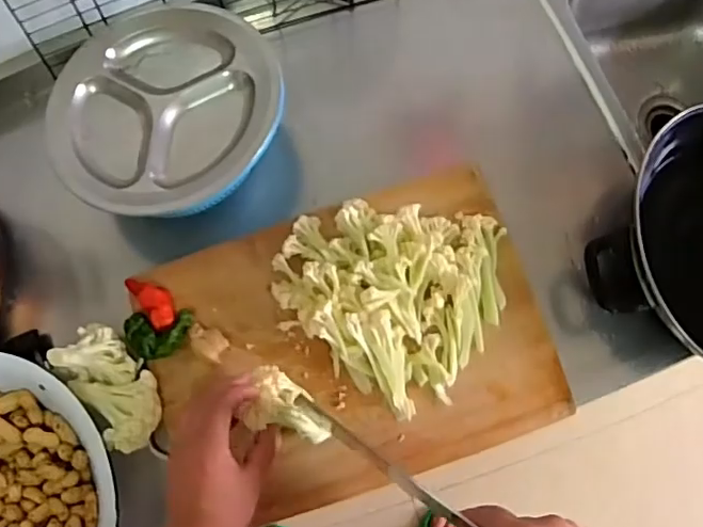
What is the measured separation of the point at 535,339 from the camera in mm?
576

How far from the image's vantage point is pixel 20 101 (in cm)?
68.3

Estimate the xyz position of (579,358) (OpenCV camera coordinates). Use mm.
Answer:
(235, 94, 643)

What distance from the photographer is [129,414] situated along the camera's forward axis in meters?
0.525

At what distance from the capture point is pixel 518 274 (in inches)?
23.32

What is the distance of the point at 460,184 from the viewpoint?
2.054 ft

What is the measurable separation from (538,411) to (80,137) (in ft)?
1.609

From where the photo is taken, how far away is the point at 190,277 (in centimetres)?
60.0

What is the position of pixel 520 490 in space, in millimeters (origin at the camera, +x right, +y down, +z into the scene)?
(352, 462, 1267)

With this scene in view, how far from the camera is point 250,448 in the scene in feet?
1.626

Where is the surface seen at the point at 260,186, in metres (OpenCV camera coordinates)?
(-0.097, -0.084, 0.704)

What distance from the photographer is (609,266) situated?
0.554 metres

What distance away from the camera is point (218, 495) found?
45.0 cm
